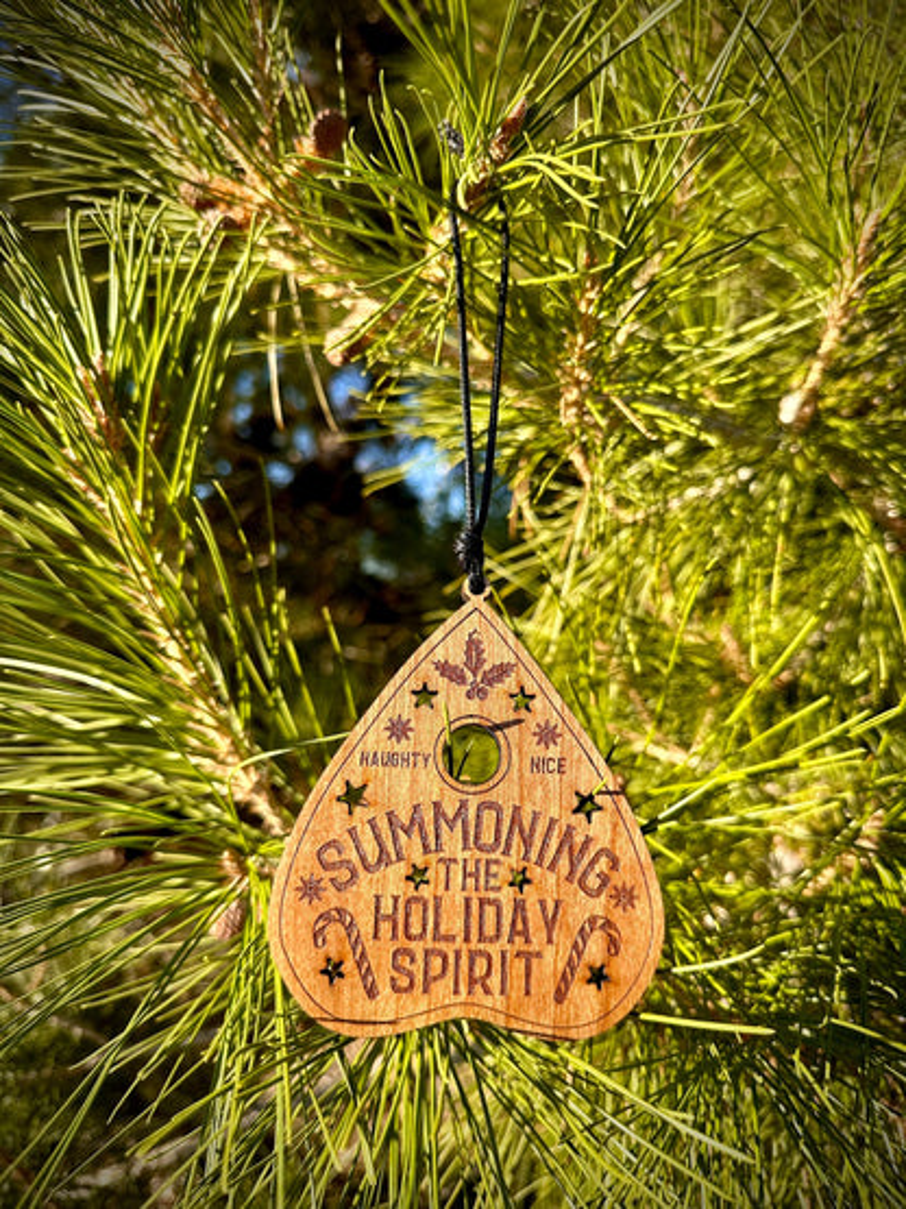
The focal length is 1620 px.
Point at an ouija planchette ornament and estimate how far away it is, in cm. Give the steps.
Location: (467, 831)
Edge pixels: (460, 1014), (499, 197)
Apparent size = √((499 − 460)² + (1014 − 197)²) = 818 px
Actual size ≈ 15.2 cm
Depth = focal length × actual size ÷ apparent size = 1620 × 15.2 ÷ 818 = 30.1 cm
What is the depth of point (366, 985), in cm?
29.8
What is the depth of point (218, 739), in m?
0.343
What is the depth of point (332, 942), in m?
0.299
